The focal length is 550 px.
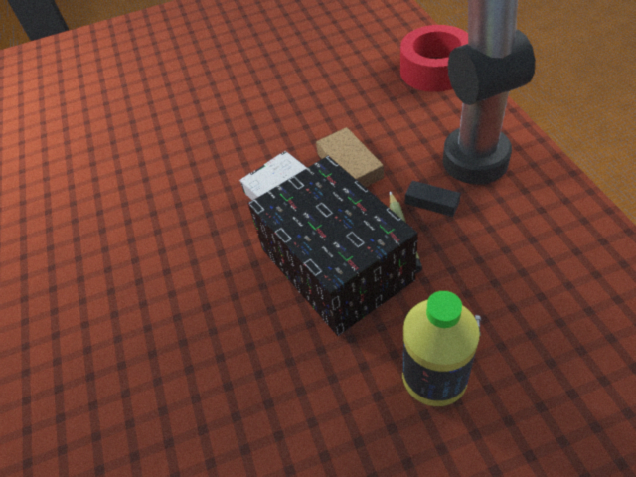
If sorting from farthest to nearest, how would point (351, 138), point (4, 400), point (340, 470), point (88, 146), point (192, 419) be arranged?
point (88, 146)
point (351, 138)
point (4, 400)
point (192, 419)
point (340, 470)

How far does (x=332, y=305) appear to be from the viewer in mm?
577

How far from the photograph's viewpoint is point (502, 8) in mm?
579

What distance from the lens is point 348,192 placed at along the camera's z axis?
2.095 ft

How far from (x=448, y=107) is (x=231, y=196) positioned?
1.191ft

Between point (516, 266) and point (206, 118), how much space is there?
53.8 cm

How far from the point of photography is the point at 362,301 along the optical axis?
613 millimetres

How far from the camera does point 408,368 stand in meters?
0.539

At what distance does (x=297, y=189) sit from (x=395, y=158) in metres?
0.208

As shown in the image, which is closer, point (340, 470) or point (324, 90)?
point (340, 470)

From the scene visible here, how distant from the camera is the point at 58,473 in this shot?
0.570m

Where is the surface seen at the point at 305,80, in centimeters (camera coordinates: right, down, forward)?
(-2.1, -26.8, 93.5)

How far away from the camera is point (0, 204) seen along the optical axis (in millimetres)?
830

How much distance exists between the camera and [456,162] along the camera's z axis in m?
0.734

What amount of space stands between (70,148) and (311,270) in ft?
1.768

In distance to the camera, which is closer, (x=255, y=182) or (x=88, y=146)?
(x=255, y=182)

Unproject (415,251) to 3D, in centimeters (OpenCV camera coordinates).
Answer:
(11.0, 1.5, 61.7)

